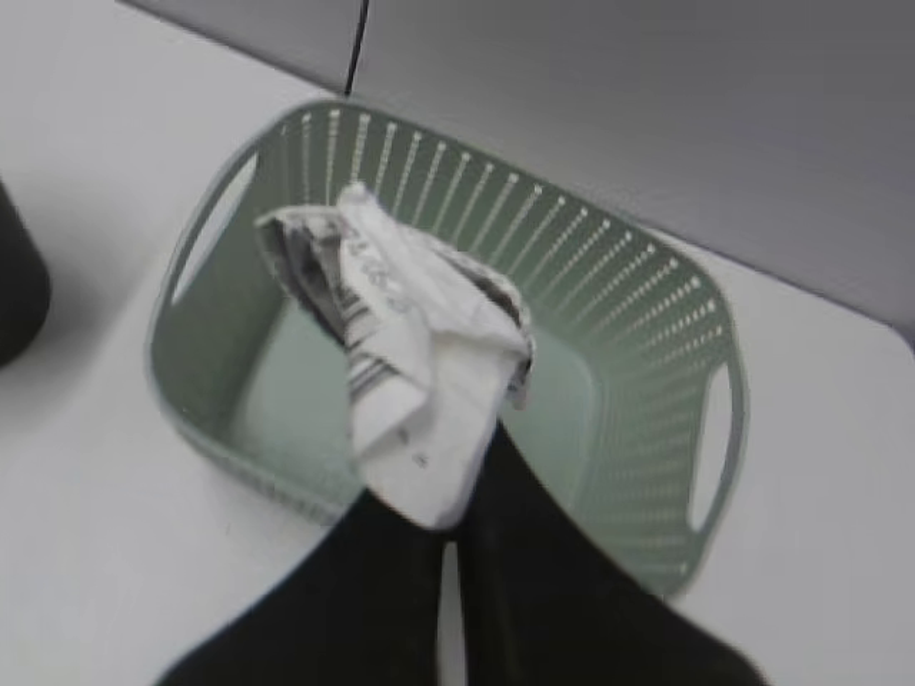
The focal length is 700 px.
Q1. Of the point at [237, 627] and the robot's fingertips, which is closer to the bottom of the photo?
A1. the point at [237, 627]

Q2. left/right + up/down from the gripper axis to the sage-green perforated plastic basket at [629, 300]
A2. right: 8.5 cm; down: 5.4 cm

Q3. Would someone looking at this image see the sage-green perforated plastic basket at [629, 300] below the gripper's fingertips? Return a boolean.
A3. false

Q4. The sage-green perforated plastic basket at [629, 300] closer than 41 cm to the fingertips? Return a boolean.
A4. true

